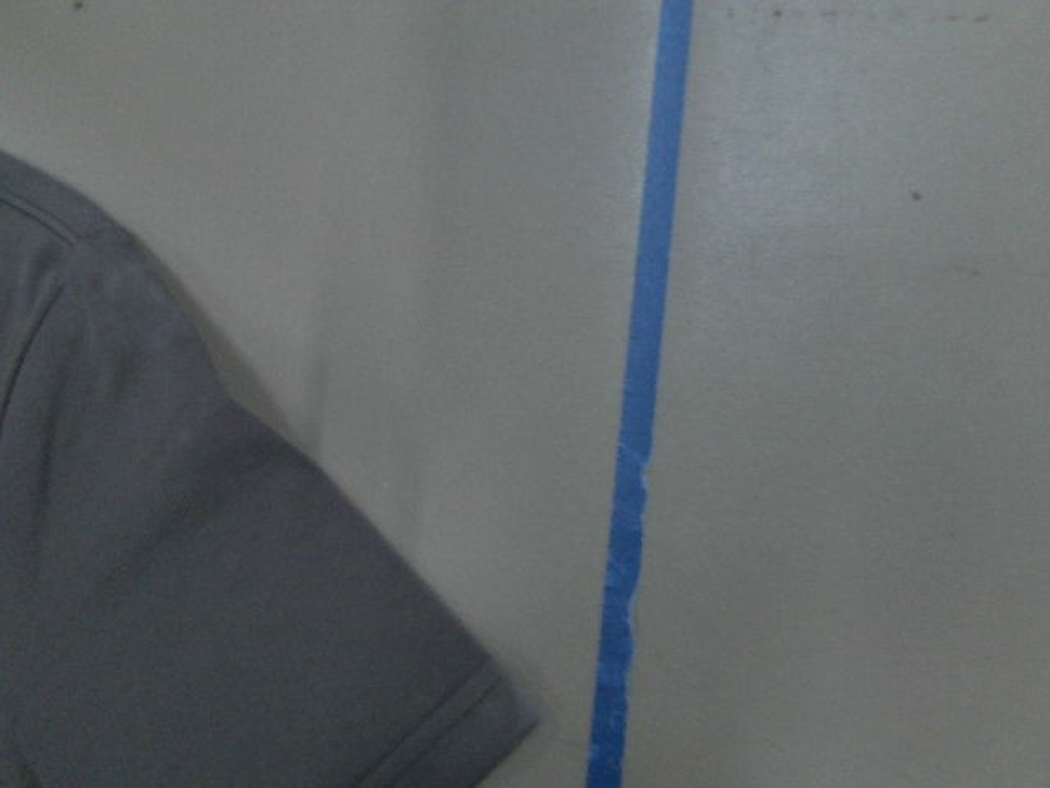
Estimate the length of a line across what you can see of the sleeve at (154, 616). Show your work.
Real size ≈ 13.0 cm
Endpoints: (11, 739), (322, 474)
Size in pixels = √((322 - 11)² + (739 - 474)²) = 409 px
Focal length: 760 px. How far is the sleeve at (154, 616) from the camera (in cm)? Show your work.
Depth = focal length × real size / size in pixels = 760 × 13.0 / 409 = 24.2 cm
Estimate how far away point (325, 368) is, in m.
0.243
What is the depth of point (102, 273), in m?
0.257
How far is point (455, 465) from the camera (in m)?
0.233
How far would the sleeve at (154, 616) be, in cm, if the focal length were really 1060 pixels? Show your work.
Depth = focal length × real size / size in pixels = 1060 × 13.0 / 409 = 33.7 cm
